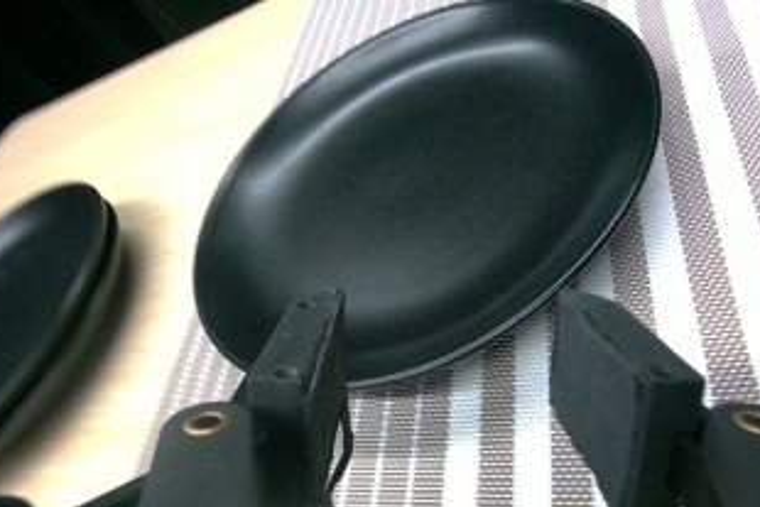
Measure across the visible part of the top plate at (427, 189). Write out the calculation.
Actual size ~ 19.8 cm
Edge pixels: (216, 344), (636, 39)
Size in the image = sqrt((636 - 216)**2 + (344 - 39)**2) = 519 px
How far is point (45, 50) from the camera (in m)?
1.471
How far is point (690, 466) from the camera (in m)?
0.066
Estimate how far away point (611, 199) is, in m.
0.175
